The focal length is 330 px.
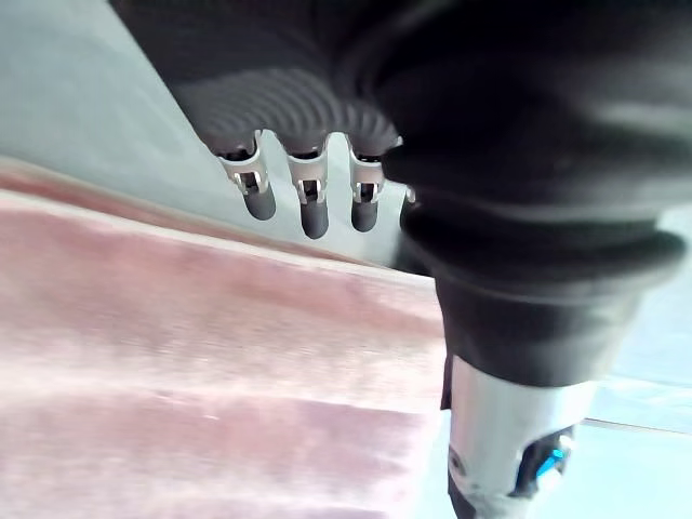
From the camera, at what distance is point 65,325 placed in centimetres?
19.9

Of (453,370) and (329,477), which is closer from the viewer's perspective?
(453,370)

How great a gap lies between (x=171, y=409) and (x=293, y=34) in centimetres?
24.4

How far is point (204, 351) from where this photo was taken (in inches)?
8.35

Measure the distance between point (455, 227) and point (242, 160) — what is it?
118 millimetres

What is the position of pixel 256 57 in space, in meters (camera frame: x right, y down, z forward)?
(-0.021, -0.045, 0.069)

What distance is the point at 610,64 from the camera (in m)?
0.038

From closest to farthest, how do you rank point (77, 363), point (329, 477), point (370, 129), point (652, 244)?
1. point (652, 244)
2. point (370, 129)
3. point (77, 363)
4. point (329, 477)

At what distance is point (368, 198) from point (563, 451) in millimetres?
138

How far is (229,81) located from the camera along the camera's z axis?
7.8 centimetres

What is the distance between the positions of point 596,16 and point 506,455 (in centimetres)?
9.8

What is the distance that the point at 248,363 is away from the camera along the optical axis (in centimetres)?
21.7

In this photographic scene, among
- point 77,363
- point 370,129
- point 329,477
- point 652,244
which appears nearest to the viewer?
point 652,244

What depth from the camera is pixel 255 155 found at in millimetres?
146

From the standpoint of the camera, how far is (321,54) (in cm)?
6.4

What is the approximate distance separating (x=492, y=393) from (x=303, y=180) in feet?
0.419

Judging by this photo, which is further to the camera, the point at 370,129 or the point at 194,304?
the point at 194,304

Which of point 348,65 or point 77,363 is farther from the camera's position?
point 77,363

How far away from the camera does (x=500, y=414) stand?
8.4 centimetres

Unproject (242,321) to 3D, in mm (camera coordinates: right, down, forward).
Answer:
(-75, 34, 216)

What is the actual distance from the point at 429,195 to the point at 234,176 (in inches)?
5.08

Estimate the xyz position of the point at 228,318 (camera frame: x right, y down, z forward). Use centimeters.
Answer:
(-8.4, 3.2, 21.4)

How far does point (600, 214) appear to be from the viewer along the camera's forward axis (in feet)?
0.165
